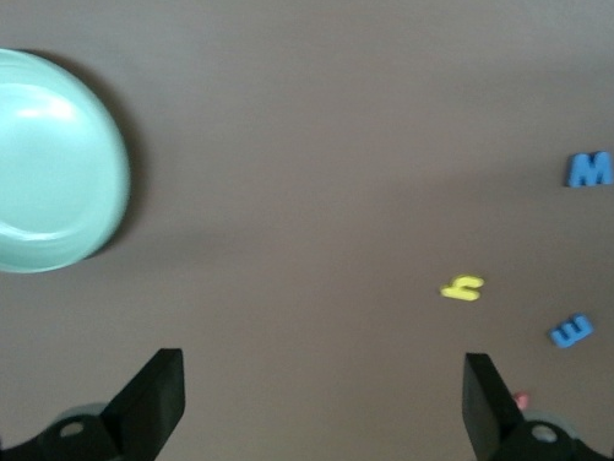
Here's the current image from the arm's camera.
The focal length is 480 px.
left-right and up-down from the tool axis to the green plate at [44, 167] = 27.3 centimetres left and 6.5 centimetres up
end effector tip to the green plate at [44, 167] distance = 39.0 centimetres
